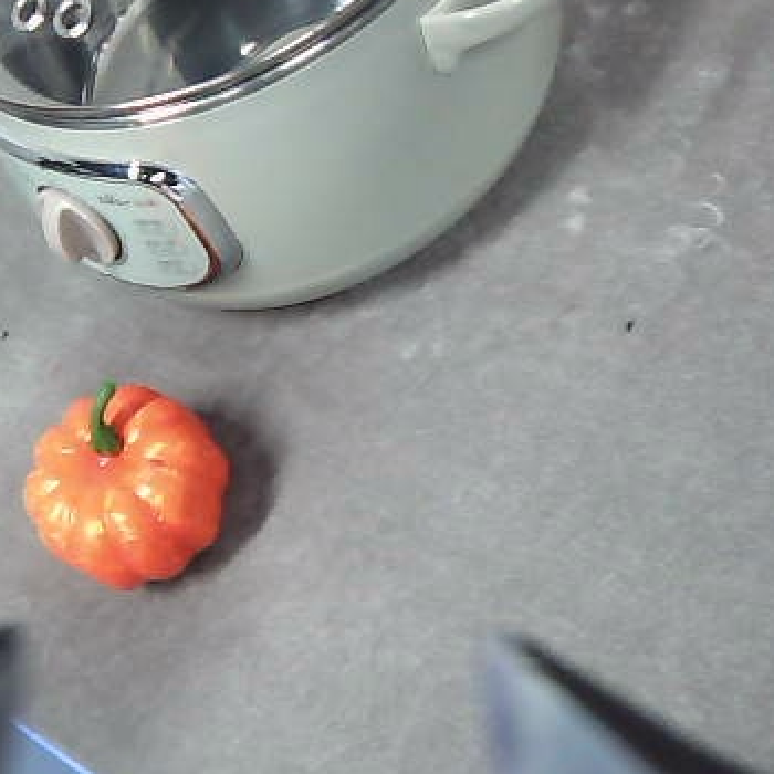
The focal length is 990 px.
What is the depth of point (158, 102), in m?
0.33
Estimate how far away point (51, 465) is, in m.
0.40
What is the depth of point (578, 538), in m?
0.36
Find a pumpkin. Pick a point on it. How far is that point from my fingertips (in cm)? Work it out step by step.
Where the fingertips would meet: at (255, 649), depth ≈ 13.4 cm
Pumpkin: at (124, 485), depth ≈ 38.2 cm
Ahead = object depth − fingertip depth = 38.2 − 13.4 = 24.8 cm
Right of the fingertips ≈ -5.0 cm
Down from the fingertips ≈ -1.5 cm
Total distance = √(ahead² + right² + down²) = √(24.8² + (-5.0)² + (-1.5)²) = 25.3 cm
